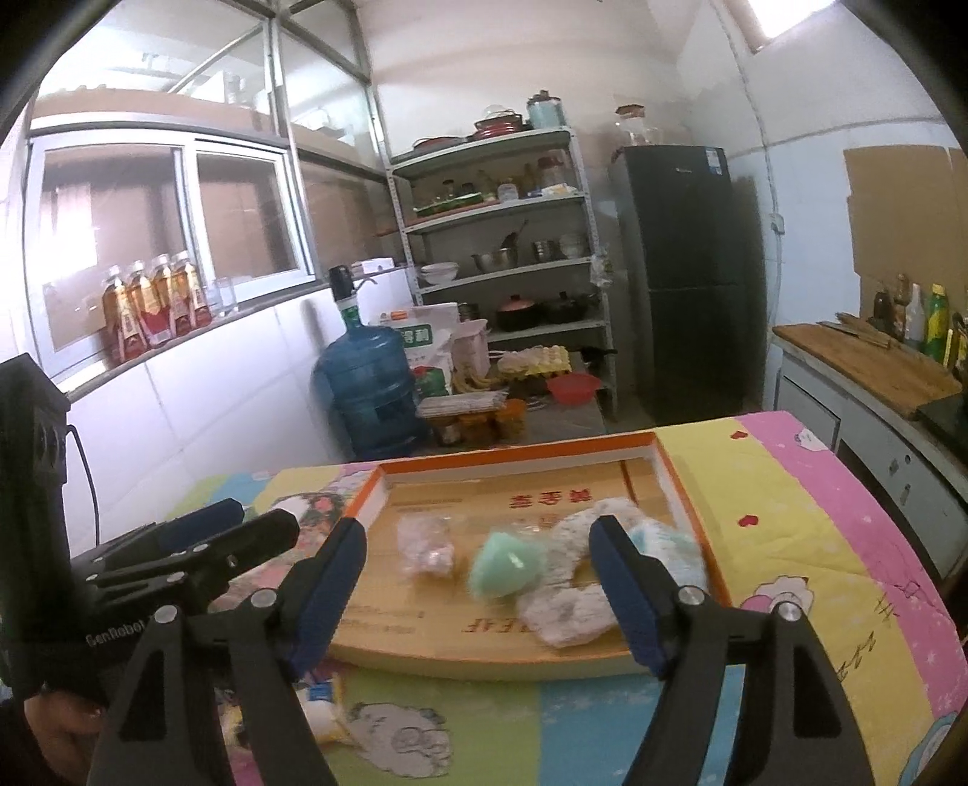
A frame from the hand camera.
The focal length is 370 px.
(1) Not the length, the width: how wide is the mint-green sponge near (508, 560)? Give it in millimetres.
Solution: about 47 mm
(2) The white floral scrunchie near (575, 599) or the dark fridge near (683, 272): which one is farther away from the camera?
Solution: the dark fridge
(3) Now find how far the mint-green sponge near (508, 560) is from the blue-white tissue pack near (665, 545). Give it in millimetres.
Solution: about 100 mm
